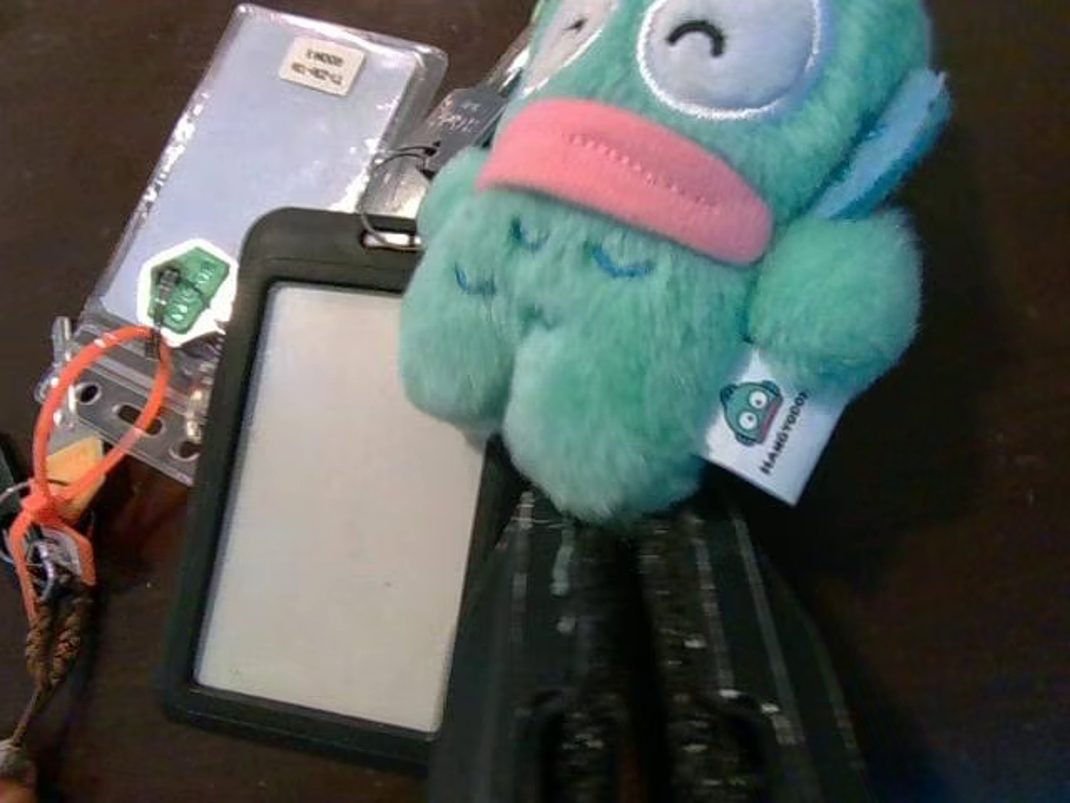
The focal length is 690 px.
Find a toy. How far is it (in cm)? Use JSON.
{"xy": [651, 251], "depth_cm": 7.9}
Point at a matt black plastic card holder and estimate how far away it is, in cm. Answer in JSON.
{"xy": [336, 521], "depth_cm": 10.8}
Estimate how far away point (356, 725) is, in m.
0.103
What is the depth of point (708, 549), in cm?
7.6
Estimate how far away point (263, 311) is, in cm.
11.4
